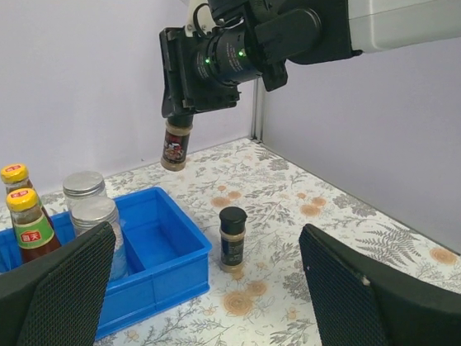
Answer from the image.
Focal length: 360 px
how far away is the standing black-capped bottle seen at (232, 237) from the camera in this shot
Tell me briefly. 21in from the camera.
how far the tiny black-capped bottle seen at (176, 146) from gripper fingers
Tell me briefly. I estimate 16in.
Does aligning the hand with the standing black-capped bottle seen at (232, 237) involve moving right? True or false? true
